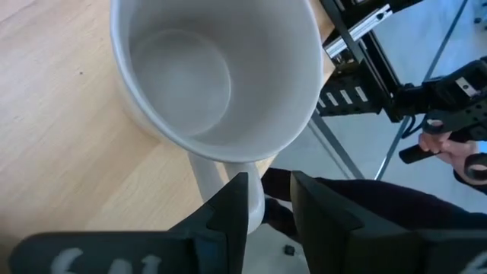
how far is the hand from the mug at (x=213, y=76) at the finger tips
117 millimeters
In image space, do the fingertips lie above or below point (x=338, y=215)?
above
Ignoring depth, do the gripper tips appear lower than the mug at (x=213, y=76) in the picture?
yes
